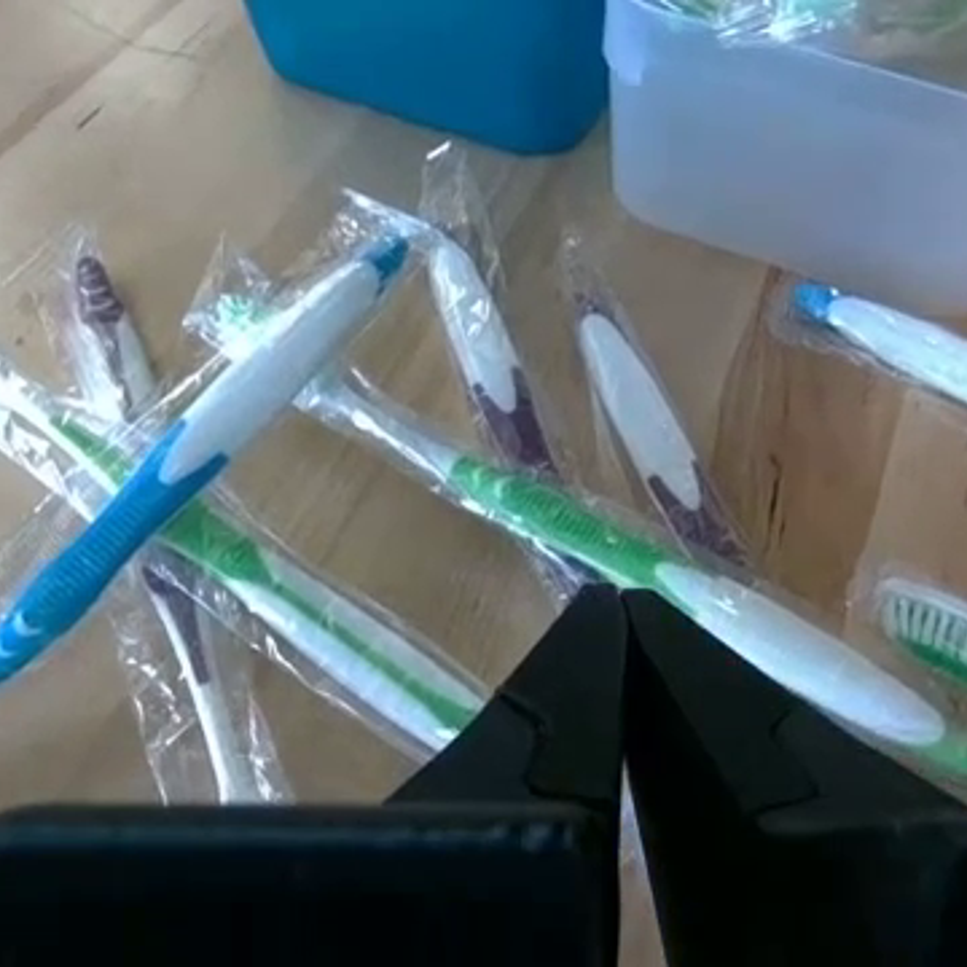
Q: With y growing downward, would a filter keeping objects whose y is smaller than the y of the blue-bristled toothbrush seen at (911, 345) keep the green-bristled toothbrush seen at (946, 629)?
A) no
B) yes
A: A
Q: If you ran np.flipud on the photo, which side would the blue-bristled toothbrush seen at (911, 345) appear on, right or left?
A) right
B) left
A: A
